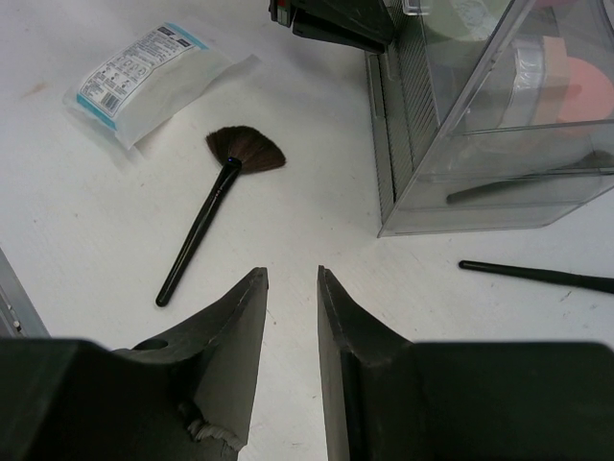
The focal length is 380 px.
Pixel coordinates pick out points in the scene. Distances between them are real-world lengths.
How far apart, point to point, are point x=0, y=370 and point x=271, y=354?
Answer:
Around 29.1 cm
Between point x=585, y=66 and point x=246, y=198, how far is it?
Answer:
Around 28.0 cm
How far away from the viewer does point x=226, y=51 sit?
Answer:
Around 41.6 cm
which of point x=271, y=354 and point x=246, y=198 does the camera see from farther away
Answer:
Point x=246, y=198
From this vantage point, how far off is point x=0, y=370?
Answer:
Around 3.3 cm
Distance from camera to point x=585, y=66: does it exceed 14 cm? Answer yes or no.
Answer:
Yes
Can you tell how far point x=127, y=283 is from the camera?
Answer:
Around 32.9 cm
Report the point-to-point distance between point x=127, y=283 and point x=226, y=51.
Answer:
Around 27.2 cm
